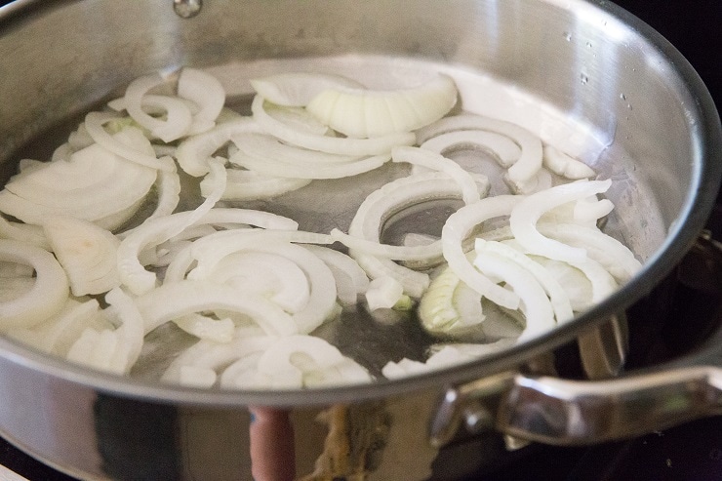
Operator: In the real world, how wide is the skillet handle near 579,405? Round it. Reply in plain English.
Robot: The skillet handle near 579,405: about 2 cm.
